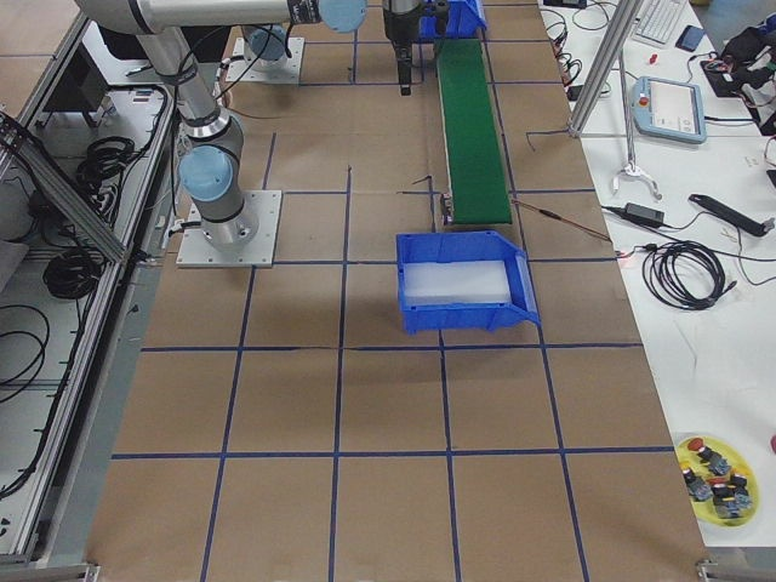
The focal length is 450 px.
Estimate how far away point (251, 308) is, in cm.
111.8
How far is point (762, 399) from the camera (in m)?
1.065
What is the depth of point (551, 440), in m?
0.953
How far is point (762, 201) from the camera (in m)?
1.360
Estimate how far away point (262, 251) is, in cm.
118.6
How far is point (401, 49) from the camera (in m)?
0.911
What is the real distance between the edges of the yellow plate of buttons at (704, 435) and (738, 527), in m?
0.182
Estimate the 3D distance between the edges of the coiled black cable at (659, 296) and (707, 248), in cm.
21.9
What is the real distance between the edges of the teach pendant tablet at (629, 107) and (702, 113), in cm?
24.3
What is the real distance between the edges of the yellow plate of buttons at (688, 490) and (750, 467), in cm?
16.6
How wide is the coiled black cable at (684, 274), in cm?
21.7
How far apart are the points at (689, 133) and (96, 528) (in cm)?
192.6
